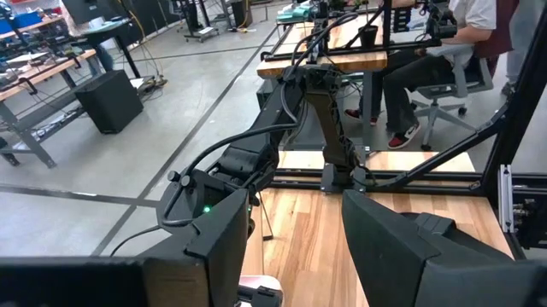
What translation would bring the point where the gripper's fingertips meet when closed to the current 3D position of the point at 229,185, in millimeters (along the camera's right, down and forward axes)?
(-68, 18, 240)

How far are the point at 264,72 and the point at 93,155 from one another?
2.381 metres

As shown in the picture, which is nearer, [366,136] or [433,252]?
[433,252]

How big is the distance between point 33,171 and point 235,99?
7.776 ft

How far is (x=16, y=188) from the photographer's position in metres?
2.810

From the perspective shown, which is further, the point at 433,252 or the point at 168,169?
the point at 168,169

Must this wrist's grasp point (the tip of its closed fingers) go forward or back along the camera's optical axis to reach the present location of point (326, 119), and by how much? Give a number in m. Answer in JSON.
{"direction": "forward", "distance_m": 0.516}

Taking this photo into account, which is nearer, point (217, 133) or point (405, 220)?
point (405, 220)

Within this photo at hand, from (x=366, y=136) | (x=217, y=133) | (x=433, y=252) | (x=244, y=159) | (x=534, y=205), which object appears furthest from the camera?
(x=217, y=133)

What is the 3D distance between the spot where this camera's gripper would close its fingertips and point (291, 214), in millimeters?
697

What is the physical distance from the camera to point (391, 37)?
1.674 metres

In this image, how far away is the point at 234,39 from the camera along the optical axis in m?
5.792

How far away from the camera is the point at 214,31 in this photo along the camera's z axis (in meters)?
6.233

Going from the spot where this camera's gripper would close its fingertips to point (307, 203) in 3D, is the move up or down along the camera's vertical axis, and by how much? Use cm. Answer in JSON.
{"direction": "down", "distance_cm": 12.0}

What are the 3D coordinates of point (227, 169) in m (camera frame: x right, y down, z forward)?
(-0.063, 0.018, 0.370)

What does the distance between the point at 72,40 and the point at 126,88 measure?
846 mm

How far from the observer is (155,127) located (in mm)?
3311

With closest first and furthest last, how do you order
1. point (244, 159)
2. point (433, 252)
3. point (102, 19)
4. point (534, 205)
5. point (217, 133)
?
point (433, 252) < point (244, 159) < point (534, 205) < point (217, 133) < point (102, 19)

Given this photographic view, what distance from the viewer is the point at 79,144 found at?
10.790 feet

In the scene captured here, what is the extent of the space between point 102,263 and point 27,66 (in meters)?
4.096

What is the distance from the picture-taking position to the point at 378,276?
0.077 meters

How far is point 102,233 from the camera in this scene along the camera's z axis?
210.4 cm

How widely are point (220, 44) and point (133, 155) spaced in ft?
11.635

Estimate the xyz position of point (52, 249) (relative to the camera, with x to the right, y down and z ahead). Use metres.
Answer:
(-1.676, 0.706, 2.060)

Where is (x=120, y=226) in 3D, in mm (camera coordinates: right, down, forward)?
(-1202, 548, 2130)

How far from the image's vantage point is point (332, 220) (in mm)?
745

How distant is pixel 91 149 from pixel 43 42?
139.5 centimetres
